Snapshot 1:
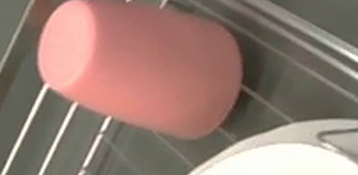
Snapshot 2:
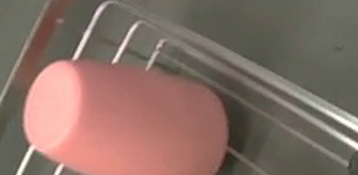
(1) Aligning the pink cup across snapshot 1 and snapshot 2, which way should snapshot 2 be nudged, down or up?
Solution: up
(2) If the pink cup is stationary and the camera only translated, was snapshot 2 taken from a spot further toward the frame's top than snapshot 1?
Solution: yes
